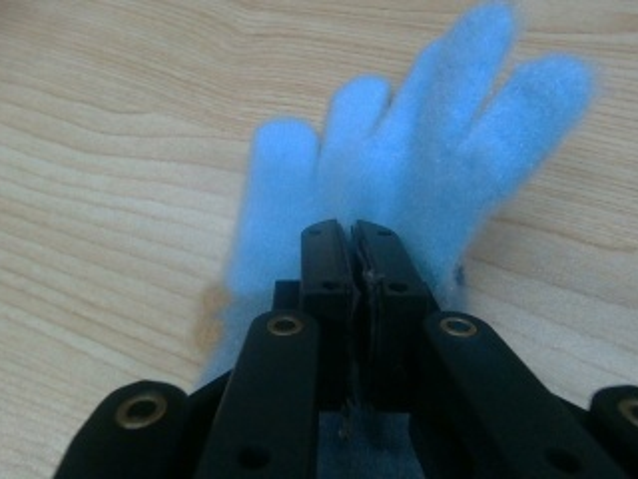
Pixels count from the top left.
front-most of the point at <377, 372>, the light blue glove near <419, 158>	The point at <377, 372>.
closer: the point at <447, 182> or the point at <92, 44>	The point at <447, 182>.
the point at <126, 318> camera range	11.5 cm.
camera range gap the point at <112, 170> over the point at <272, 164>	2.2 cm.
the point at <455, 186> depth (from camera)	10.6 cm.
